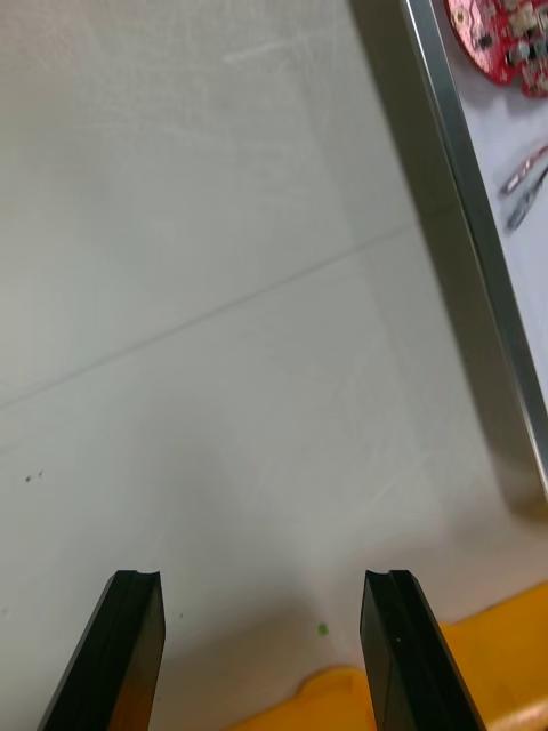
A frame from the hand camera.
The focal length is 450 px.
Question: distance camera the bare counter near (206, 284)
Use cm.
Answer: 20.8

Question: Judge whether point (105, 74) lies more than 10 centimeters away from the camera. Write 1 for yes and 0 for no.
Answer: 1

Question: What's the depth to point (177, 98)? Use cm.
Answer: 19.0

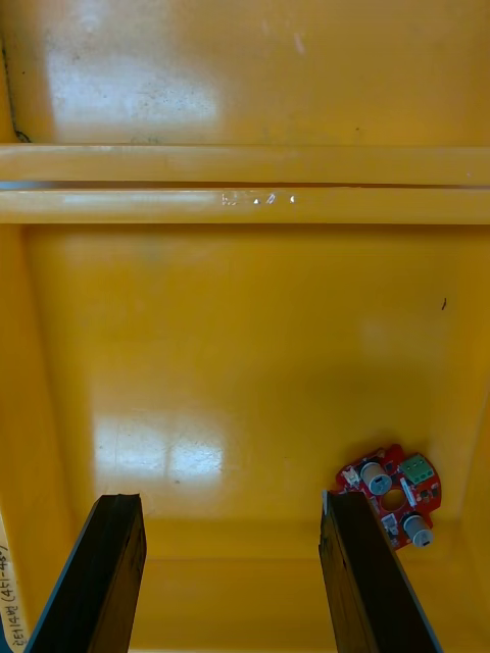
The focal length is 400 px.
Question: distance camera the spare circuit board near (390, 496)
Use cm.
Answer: 29.4

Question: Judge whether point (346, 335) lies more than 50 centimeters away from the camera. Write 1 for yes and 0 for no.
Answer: 0

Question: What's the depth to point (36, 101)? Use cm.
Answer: 22.3

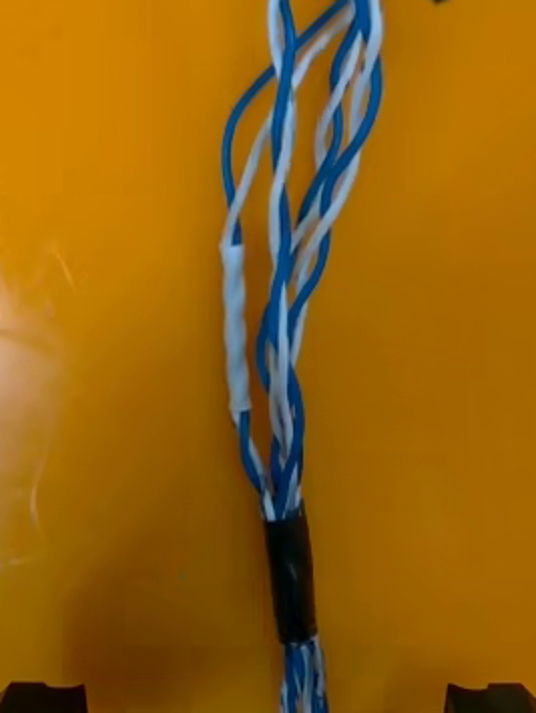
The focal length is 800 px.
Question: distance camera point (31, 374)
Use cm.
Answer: 9.8

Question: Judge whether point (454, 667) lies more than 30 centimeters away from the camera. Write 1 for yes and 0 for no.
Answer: 0

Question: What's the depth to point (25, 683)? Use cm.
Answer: 10.5

